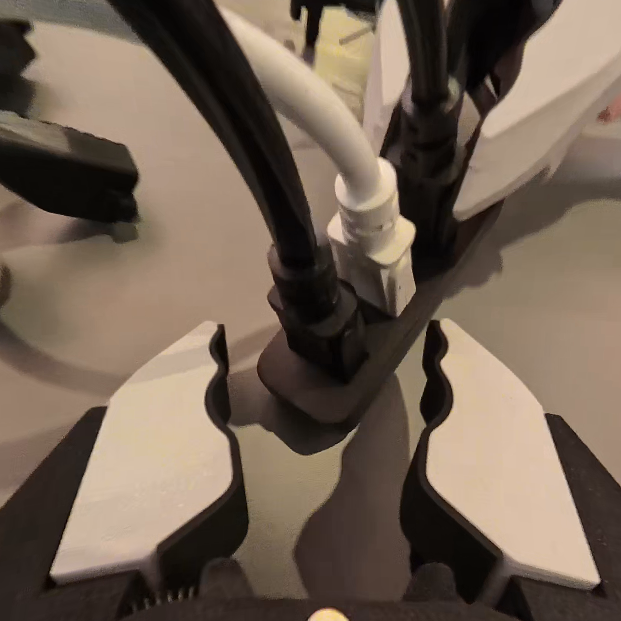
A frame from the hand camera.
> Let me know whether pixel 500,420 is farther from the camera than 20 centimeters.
No
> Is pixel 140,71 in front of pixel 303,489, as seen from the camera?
No
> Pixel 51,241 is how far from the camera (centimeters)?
Maybe 17.1 centimeters.
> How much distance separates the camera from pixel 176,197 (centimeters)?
It's roughly 19.0 centimeters from the lens.
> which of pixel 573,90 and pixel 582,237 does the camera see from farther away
I'd go with pixel 582,237.
